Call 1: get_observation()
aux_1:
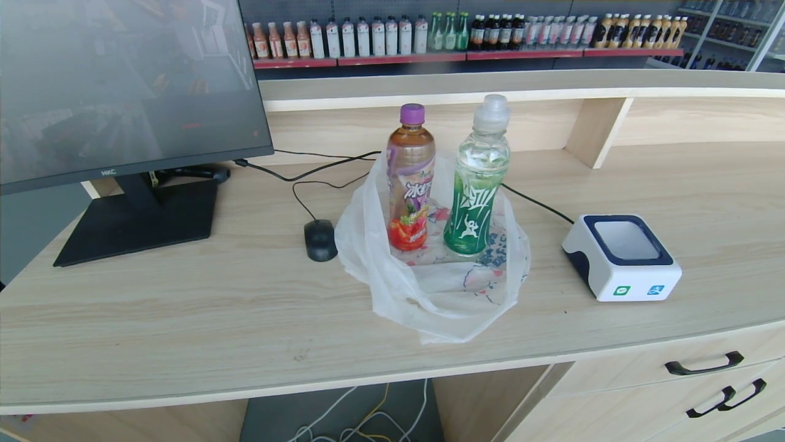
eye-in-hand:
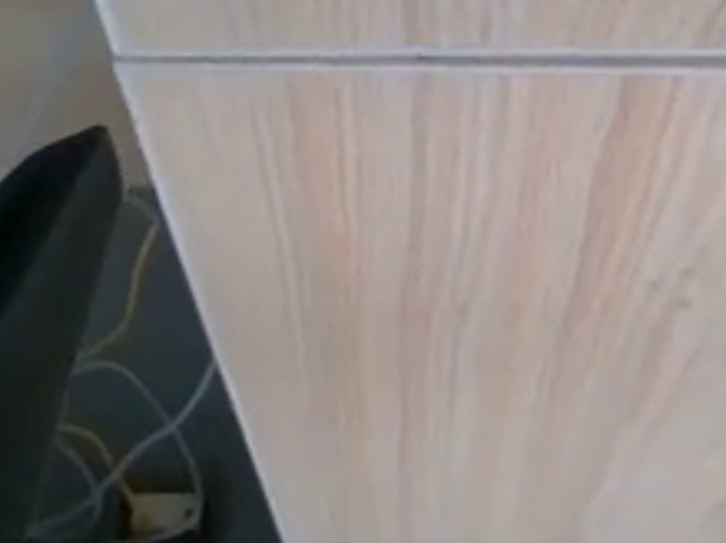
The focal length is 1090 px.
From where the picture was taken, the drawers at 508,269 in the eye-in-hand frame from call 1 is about 49 centimeters away.
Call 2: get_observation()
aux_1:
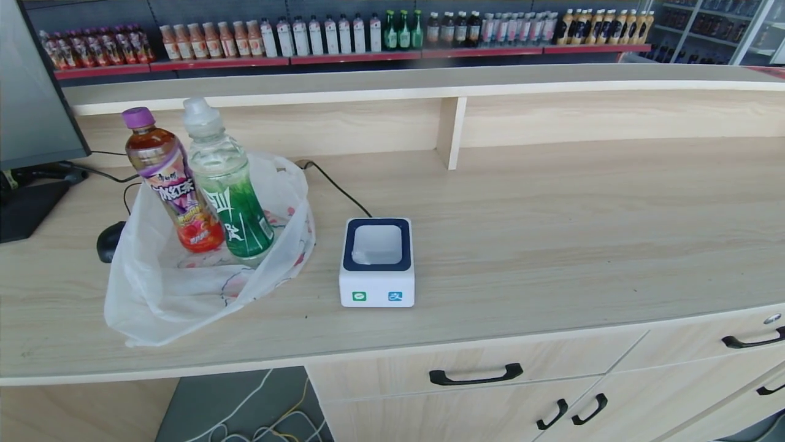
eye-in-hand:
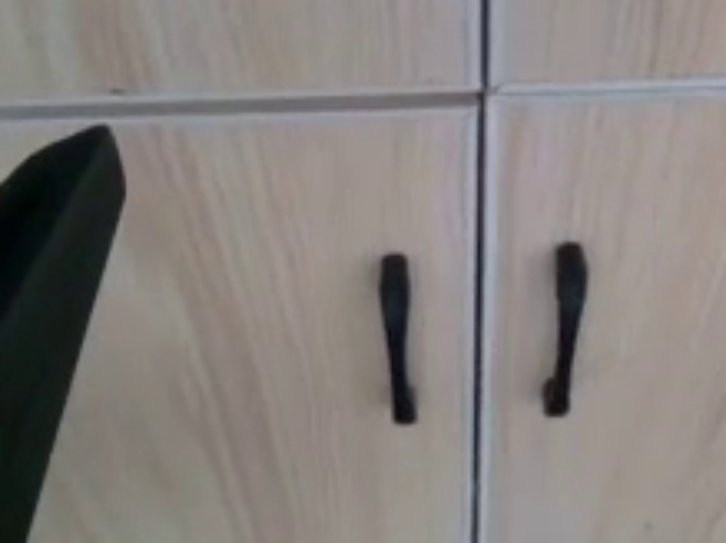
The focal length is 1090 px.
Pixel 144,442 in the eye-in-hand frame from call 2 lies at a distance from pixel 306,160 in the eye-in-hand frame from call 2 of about 25 centimeters.
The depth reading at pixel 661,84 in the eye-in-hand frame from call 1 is 38 centimeters.
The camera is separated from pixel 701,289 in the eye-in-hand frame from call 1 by 50 centimeters.
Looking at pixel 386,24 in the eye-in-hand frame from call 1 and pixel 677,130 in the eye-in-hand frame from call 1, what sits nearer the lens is pixel 386,24 in the eye-in-hand frame from call 1.
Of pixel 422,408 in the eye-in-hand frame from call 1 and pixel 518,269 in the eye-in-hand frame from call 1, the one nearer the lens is pixel 518,269 in the eye-in-hand frame from call 1.
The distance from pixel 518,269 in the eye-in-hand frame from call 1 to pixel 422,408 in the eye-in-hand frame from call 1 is 15 centimeters.
